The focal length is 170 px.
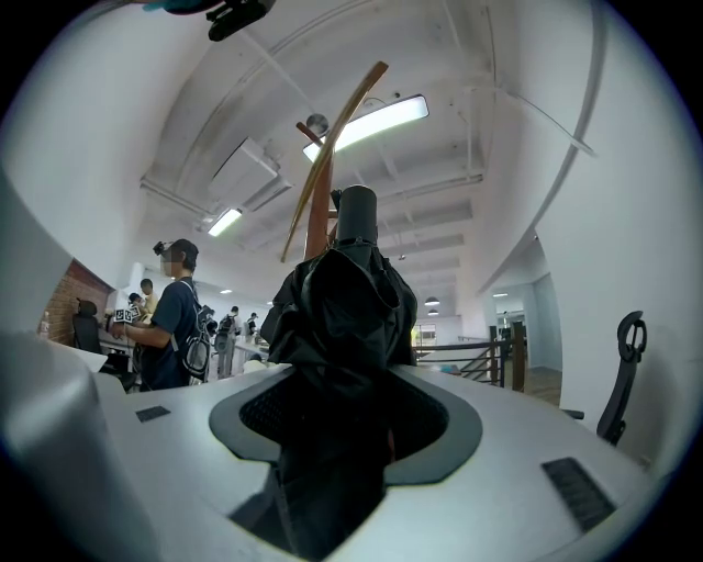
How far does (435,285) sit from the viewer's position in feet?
14.993

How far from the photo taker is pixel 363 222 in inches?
4.42

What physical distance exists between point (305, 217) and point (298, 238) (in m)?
0.726

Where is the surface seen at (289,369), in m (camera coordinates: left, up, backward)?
(0.037, -0.054, -0.091)

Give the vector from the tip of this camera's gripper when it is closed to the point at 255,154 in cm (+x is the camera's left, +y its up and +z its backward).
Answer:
(93.8, 132.0, -118.6)

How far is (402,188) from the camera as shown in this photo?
2.317m

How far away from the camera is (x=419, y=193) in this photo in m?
2.290

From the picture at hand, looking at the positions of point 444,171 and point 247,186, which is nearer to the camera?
point 247,186

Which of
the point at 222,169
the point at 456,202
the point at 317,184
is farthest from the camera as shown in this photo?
the point at 456,202

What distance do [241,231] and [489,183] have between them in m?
4.671

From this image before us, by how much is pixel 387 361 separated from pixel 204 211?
3118 mm

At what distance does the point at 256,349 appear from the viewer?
116.60 inches

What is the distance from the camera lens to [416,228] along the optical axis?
328.5 cm

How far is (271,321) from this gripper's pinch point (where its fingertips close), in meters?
0.053

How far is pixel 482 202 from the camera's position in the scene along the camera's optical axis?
2.137 metres

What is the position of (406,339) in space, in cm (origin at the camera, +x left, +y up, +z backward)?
(-3.7, -3.9, -10.2)

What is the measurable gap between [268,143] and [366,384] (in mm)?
2420

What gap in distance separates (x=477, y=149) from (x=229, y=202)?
11.099ft

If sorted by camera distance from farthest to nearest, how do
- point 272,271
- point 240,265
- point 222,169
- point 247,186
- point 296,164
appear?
1. point 272,271
2. point 240,265
3. point 296,164
4. point 247,186
5. point 222,169

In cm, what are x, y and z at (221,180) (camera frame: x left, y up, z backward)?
(146.5, 114.1, -144.3)

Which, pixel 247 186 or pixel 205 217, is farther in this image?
pixel 205 217

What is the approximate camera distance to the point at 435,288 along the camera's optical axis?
454.9cm

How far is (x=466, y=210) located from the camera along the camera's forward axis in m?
2.747

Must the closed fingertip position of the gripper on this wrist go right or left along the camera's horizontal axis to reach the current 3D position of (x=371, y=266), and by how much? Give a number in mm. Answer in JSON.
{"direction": "right", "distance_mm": 21}

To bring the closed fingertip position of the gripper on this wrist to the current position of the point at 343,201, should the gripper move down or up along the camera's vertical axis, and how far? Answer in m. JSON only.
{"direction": "up", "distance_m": 0.112}

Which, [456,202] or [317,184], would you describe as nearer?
[317,184]

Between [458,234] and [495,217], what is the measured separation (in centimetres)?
160.0
